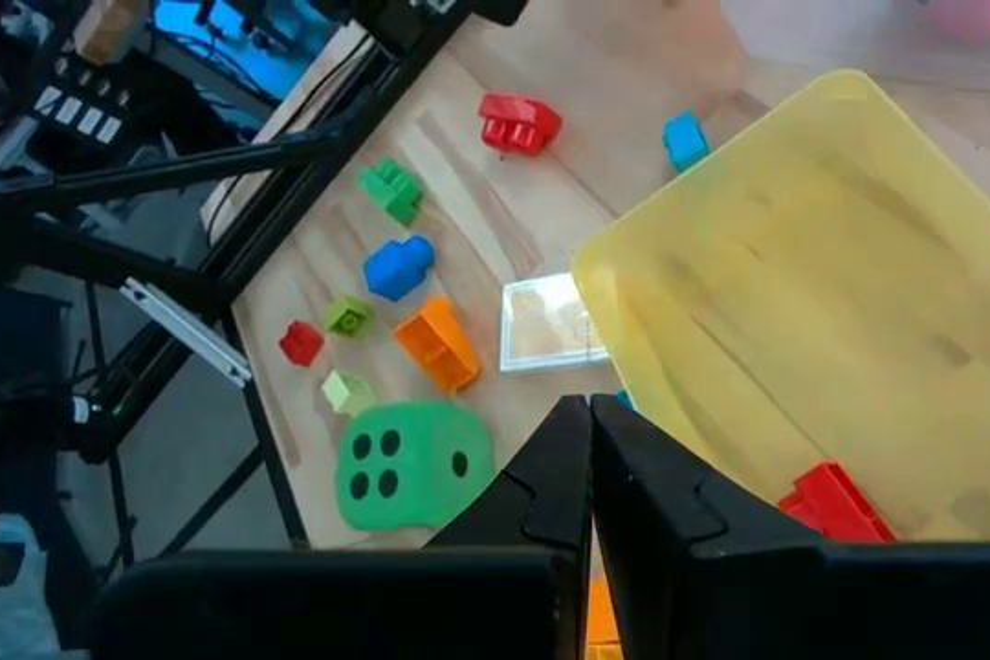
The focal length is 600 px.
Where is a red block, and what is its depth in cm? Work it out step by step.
Location: (521, 121)
Edge pixels: (485, 120), (557, 131)
Apparent size = √((557 − 485)² + (131 − 120)²) = 73 px
True size ≈ 6.3 cm
Depth = focal length × true size / apparent size = 600 × 6.3 / 73 = 51.8 cm
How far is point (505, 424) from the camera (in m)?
0.44
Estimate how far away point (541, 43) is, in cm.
53.6
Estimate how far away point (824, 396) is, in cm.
33.5
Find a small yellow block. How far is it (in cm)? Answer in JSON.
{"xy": [347, 391], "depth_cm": 50.2}
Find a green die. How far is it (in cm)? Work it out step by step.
Location: (417, 466)
Edge pixels: (415, 404), (415, 525)
Apparent size = 525 − 404 = 121 px
True size ≈ 7.7 cm
Depth = focal length × true size / apparent size = 600 × 7.7 / 121 = 38.2 cm
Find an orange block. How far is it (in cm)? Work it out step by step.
Location: (431, 338)
Edge pixels: (417, 314), (472, 379)
Apparent size = √((472 − 417)² + (379 − 314)²) = 85 px
True size ≈ 6.3 cm
Depth = focal length × true size / apparent size = 600 × 6.3 / 85 = 44.5 cm
